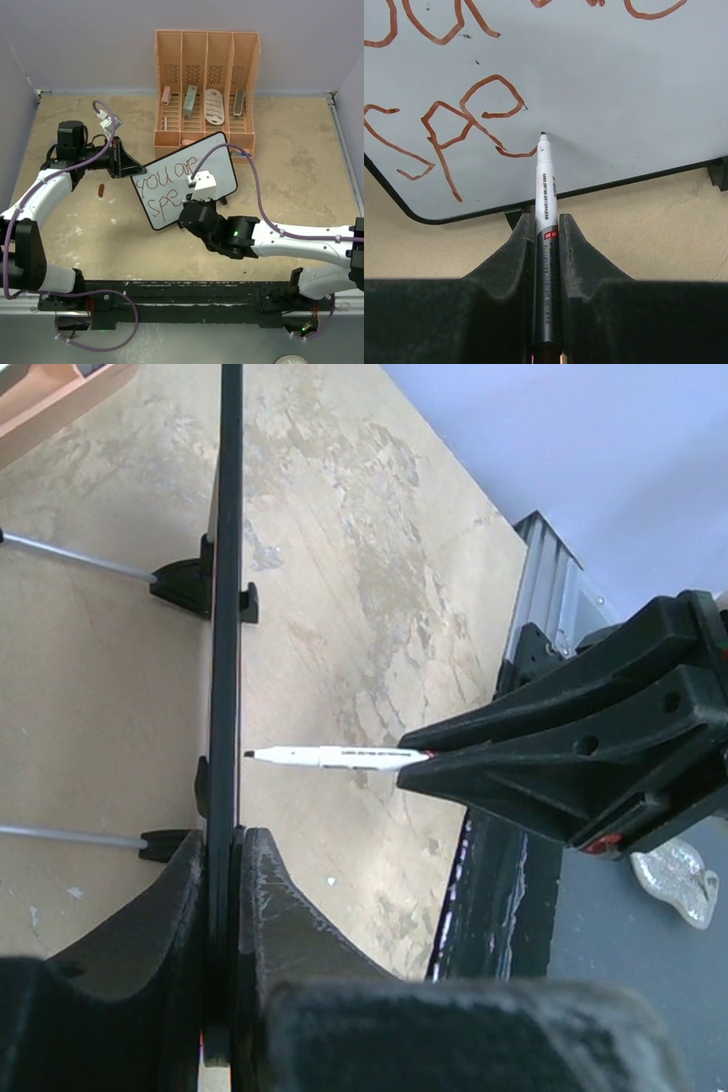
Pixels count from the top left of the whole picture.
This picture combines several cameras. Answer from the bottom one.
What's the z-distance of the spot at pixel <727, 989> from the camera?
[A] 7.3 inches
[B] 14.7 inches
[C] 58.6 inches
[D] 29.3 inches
D
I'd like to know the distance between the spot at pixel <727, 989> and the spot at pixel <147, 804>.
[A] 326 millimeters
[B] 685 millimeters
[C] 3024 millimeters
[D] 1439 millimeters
B
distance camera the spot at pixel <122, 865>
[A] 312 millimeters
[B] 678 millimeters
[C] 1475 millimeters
A
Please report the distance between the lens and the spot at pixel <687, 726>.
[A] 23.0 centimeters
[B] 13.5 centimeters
A
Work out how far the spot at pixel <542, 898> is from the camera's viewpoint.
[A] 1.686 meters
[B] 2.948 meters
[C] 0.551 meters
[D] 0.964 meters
C
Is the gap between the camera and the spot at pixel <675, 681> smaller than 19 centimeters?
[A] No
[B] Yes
A
